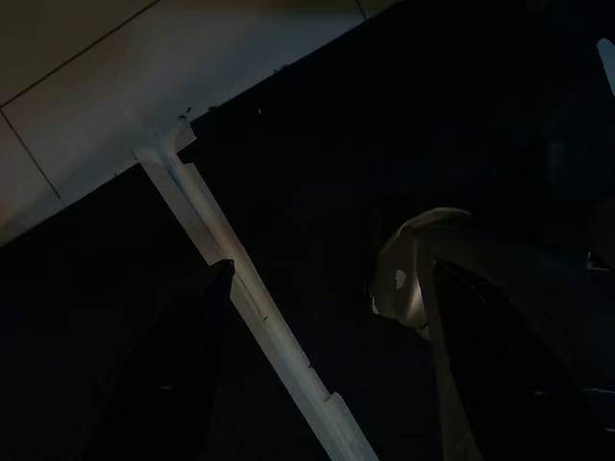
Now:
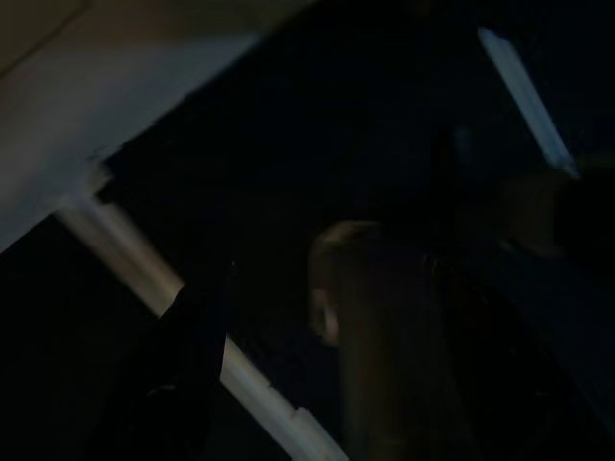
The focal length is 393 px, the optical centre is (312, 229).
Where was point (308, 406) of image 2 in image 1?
[342, 392]
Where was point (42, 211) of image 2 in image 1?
[129, 161]
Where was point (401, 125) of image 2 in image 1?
[487, 129]
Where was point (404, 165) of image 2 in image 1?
[482, 171]
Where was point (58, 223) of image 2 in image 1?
[144, 173]
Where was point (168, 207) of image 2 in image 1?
[244, 176]
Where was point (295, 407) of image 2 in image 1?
[330, 391]
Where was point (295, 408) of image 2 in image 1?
[330, 392]
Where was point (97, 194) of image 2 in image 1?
[178, 153]
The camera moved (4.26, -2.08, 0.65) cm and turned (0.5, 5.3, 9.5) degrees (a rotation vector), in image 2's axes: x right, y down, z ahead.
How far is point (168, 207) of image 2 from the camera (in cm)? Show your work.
Match in image 1: (244, 176)
Lens distortion: small
Corrected for the turn = (244, 176) rotated by (-0.5, -5.3, -9.5) degrees = (198, 194)
Parallax in x = 198 - 168 = 30 px
Pixels from centre = 198 - 312 = -114 px
Depth = (focal length * move right - pixels from centre * move ahead) / parallax = (393 * 4.26 - (-114) * 0.65) / 30 = (1674.18 - (-74.1)) / 30 = 1748.28 / 30 = 58.3 cm
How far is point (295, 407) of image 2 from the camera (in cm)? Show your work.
Match in image 1: (330, 391)
Lens distortion: small
Corrected for the turn = (330, 391) rotated by (-0.5, -5.3, -9.5) degrees = (321, 392)
Parallax in x = 321 - 295 = 26 px
Pixels from centre = 321 - 312 = 9 px
Depth = (focal length * move right - pixels from centre * move ahead) / parallax = (393 * 4.26 - 9 * 0.65) / 26 = (1674.18 - 5.85) / 26 = 1668.33 / 26 = 64.2 cm
